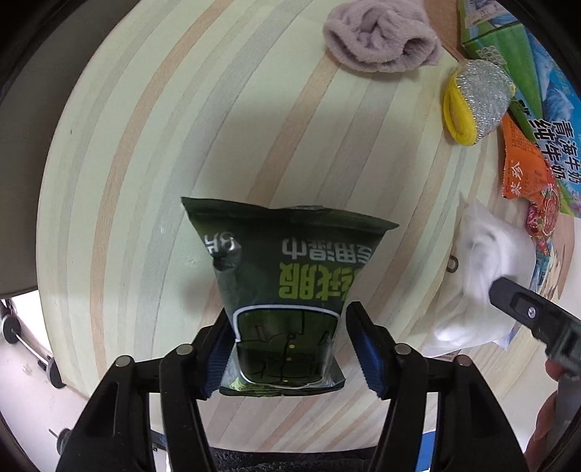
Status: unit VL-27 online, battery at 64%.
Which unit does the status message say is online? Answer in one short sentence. The unit online is VL-27.
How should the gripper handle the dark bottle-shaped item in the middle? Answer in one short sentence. Close the jaws gently around its sides so it doesn't get crushed.
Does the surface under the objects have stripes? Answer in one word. Yes
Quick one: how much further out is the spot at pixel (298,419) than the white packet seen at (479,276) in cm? 4.7
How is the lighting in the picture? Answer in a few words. Bright enough, with soft shadows.
